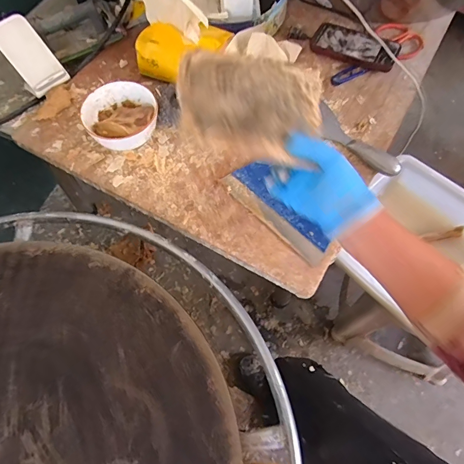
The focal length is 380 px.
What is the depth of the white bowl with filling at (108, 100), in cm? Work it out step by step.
Edges: (80, 115), (157, 115)
Real span ≈ 12.6 cm
Span in pixels = 157 − 80 = 77 px
Distance = focal length × real span / span in pixels = 380 × 12.6 / 77 = 62.2 cm
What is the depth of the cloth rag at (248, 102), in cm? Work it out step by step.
Edges: (176, 94), (321, 94)
Real span ≈ 15.9 cm
Span in pixels = 321 − 176 = 145 px
Distance = focal length × real span / span in pixels = 380 × 15.9 / 145 = 41.7 cm
